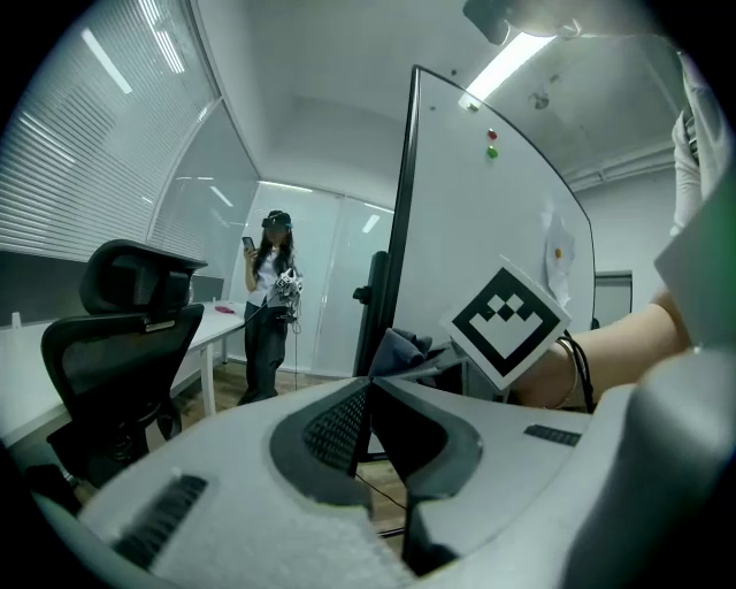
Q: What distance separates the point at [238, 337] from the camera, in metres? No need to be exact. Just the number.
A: 1.8
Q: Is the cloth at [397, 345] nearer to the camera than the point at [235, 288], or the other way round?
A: cloth at [397, 345]
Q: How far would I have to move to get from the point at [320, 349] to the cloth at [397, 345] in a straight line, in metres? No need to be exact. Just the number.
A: 2.1
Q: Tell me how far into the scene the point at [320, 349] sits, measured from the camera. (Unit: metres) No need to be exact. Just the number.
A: 2.1
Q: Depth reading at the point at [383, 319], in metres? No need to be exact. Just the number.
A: 0.2
